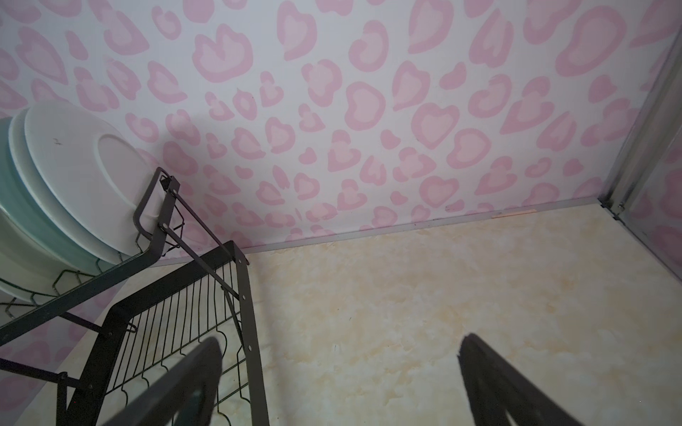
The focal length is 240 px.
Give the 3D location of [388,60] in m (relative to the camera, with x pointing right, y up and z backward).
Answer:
(0.073, 0.208, -0.346)

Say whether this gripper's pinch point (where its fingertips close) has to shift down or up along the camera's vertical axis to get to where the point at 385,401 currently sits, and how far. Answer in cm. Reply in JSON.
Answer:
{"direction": "down", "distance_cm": 17.9}

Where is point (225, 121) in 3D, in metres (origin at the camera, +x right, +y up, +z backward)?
(-0.204, 0.158, -0.432)

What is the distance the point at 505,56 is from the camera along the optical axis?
0.325m

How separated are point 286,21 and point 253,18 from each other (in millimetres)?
48

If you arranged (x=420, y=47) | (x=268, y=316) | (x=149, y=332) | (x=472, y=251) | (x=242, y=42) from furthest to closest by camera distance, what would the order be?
(x=149, y=332)
(x=268, y=316)
(x=472, y=251)
(x=242, y=42)
(x=420, y=47)

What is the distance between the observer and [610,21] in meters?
0.290

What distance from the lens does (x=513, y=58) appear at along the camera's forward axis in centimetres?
32.6

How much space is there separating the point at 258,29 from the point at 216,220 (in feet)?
1.343

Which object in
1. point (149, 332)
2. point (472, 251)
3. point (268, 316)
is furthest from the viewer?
point (149, 332)

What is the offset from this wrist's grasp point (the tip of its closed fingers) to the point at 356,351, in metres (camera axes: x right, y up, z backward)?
(0.028, -0.145, -0.270)

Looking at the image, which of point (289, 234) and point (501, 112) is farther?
point (289, 234)

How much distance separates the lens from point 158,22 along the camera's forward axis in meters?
0.349

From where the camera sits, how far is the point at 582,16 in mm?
290

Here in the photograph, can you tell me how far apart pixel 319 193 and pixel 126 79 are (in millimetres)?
379

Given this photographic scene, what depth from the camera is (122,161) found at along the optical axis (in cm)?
29.9

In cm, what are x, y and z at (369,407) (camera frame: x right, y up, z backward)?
(4.1, -23.7, -31.3)

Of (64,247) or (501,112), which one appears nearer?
(64,247)

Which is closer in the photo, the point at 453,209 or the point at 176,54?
the point at 176,54

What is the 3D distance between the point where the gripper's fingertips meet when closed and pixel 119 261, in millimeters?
301

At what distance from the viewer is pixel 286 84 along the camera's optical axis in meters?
0.382

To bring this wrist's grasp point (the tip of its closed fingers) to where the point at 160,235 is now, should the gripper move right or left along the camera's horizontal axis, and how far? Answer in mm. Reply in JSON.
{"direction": "left", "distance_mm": 223}

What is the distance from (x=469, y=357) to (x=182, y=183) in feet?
1.981

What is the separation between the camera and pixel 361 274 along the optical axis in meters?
0.459

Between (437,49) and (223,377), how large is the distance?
56.3 cm

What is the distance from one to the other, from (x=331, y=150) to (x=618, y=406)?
1.554ft

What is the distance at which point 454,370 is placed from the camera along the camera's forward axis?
0.314 metres
